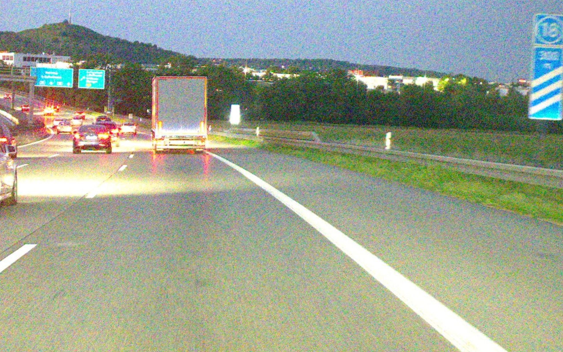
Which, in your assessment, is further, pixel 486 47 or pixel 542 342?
pixel 486 47

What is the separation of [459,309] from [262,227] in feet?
31.7

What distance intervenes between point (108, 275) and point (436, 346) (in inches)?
218

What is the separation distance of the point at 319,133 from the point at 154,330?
60.6 m

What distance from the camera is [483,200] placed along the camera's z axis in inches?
1183

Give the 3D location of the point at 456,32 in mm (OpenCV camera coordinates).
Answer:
(3654, -2992, 31887)

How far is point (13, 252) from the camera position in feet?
57.3

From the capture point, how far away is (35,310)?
480 inches

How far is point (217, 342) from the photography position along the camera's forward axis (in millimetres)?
10632

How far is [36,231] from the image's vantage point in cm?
2092

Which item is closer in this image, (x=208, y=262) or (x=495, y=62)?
(x=208, y=262)

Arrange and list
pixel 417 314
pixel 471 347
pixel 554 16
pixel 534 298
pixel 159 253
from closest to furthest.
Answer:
pixel 471 347, pixel 417 314, pixel 534 298, pixel 159 253, pixel 554 16

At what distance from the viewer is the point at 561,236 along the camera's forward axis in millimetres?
20706

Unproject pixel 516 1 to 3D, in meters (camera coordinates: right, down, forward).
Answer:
(4.85, -3.58, 31.51)

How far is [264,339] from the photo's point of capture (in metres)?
10.7

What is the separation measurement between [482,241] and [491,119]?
1220cm

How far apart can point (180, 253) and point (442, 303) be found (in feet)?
17.4

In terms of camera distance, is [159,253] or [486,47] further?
[486,47]

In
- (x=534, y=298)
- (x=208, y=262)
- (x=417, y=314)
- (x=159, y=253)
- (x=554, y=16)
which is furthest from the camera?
(x=554, y=16)

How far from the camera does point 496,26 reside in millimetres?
31837

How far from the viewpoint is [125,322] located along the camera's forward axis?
1163cm

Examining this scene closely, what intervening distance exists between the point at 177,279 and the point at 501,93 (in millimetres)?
18470

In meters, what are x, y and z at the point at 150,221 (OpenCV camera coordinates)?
(-2.01, 0.70, 23.28)
